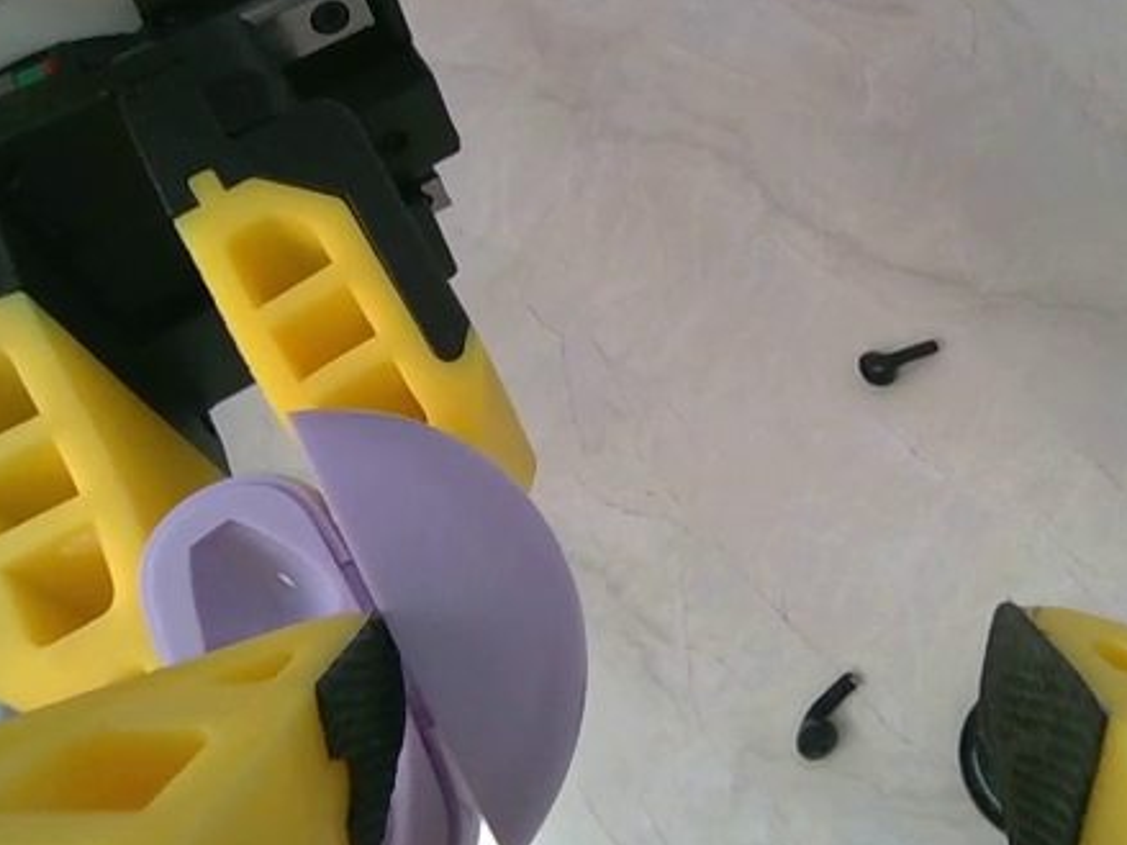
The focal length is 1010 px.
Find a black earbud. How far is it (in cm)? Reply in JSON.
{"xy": [817, 735], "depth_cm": 35.0}
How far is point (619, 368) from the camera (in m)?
0.454
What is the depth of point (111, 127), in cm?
13.2
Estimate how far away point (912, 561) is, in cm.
37.4
